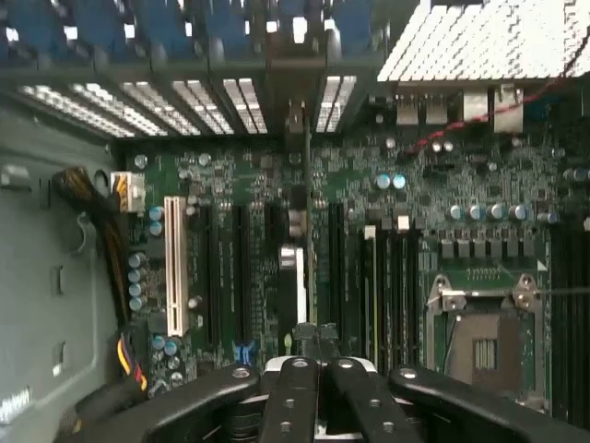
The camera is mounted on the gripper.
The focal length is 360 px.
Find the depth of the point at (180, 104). The point at (180, 104) sits about 6.5 in away.
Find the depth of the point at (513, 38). The point at (513, 38) sits about 6.1 in away.
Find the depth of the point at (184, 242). The point at (184, 242) sits about 9.1 in away.
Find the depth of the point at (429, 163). The point at (429, 163) sits about 9.2 in away.
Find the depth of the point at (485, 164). The point at (485, 164) sits about 9.2 in away.
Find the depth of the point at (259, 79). The point at (259, 79) sits about 5.5 in away.
